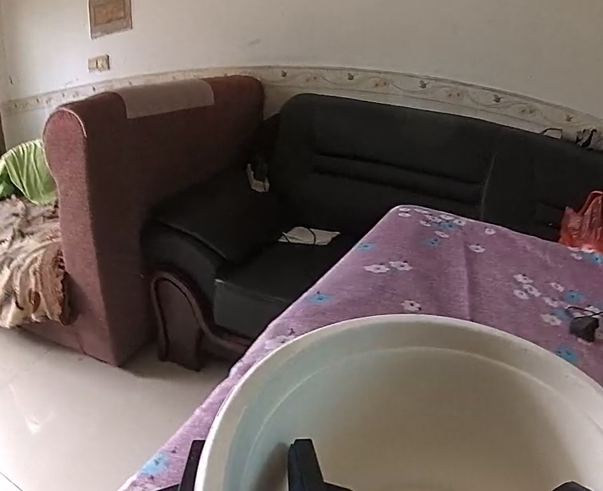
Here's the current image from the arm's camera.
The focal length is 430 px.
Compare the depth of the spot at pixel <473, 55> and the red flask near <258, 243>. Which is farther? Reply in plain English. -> This photo doesn't show any red flask.
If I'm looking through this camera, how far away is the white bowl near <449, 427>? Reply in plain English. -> I'd estimate 0.15 m.
